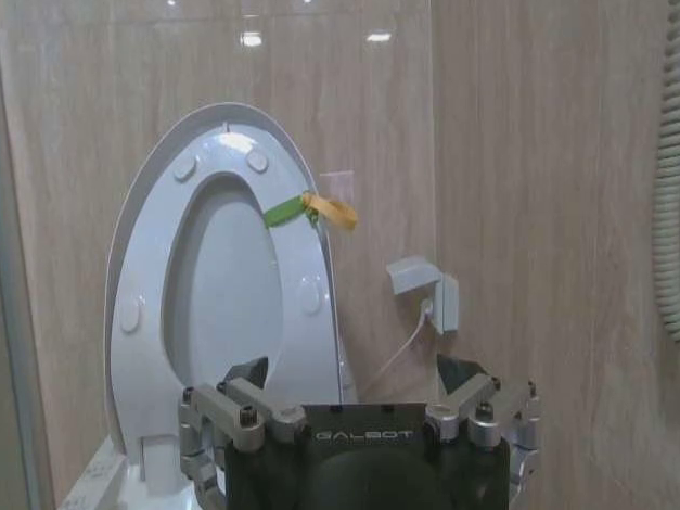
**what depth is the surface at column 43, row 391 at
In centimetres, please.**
88.5 cm

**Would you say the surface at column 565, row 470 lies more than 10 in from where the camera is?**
yes

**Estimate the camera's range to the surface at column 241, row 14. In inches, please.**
33.8 in

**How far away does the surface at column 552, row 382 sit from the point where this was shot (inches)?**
19.3 in

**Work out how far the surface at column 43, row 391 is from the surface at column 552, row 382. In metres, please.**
1.135 m

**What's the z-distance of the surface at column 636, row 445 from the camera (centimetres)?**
36.2 cm

